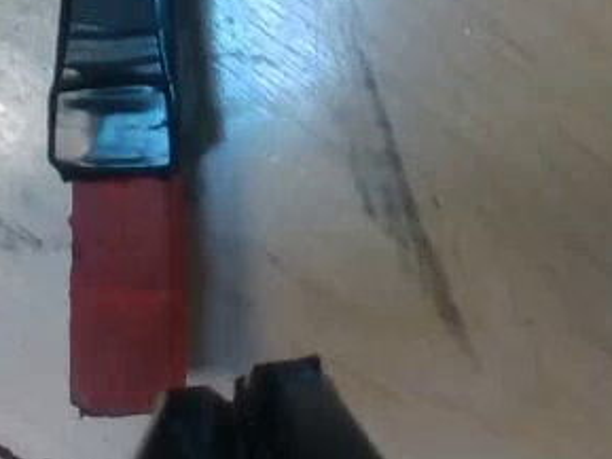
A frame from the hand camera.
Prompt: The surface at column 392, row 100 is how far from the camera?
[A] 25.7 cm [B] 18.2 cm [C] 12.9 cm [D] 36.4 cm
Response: A

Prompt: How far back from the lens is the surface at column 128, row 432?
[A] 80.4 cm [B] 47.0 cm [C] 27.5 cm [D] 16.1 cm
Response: C

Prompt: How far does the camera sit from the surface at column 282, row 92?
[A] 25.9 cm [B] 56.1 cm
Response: A

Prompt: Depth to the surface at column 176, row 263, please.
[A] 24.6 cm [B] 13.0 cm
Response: A

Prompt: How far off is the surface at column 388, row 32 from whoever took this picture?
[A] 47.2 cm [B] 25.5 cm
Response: B

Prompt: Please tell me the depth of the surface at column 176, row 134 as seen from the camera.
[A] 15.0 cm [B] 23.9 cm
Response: B

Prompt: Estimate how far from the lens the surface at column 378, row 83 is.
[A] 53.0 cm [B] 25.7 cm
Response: B

